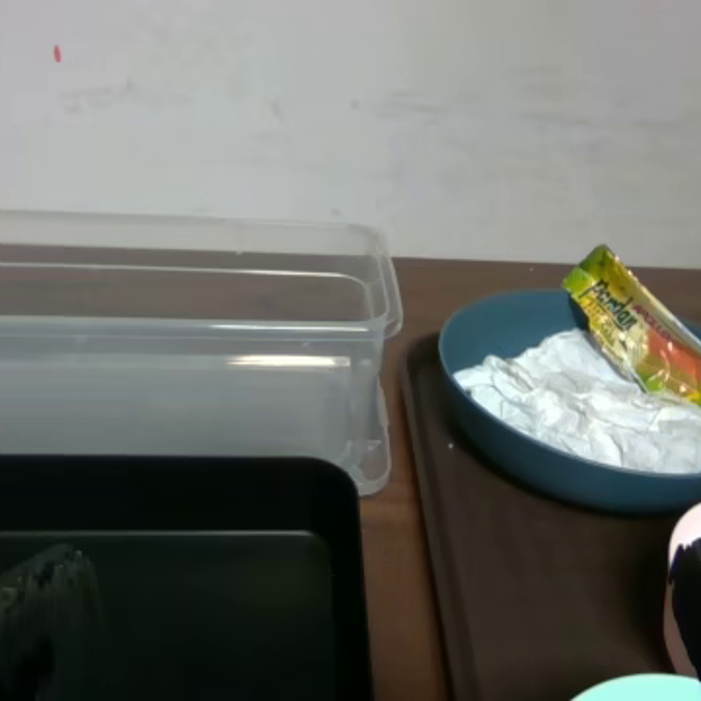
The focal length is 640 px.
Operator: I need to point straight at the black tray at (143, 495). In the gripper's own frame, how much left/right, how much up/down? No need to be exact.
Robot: 11 centimeters to the left, 12 centimeters down
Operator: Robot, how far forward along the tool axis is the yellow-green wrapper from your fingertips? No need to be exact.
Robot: 33 centimeters
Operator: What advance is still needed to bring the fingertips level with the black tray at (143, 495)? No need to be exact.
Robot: 17 centimeters
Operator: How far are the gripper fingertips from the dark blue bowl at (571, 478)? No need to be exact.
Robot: 25 centimeters
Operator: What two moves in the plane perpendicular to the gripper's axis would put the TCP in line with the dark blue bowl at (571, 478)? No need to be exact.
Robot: 10 centimeters to the right, 13 centimeters down
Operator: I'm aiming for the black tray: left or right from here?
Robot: left
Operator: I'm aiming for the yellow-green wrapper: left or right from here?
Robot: right
